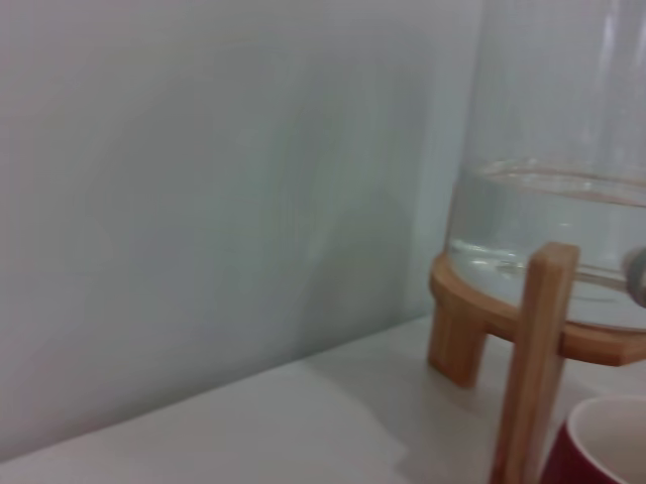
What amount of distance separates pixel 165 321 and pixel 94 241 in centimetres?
7.1

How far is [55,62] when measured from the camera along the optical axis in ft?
0.96

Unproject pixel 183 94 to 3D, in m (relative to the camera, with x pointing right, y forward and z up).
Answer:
(-0.074, 0.342, 0.084)

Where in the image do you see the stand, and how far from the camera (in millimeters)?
(535, 344), 265 millimeters

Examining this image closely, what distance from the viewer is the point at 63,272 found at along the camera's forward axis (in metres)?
0.33

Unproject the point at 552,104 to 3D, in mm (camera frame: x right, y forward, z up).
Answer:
(120, 315, 72)

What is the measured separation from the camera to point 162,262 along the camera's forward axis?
0.36m

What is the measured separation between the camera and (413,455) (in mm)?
352

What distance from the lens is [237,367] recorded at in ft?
1.40

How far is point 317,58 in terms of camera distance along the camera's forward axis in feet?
1.30

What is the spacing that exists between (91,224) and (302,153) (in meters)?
0.15

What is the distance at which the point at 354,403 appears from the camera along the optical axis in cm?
39.9

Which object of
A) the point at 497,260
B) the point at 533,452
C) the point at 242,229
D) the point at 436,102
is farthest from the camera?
the point at 436,102

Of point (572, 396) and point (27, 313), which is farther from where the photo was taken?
point (572, 396)

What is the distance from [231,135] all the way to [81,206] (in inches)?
3.84

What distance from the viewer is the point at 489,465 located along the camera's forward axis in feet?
1.14

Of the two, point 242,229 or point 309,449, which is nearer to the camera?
point 309,449

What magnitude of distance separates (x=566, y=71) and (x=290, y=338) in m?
0.26
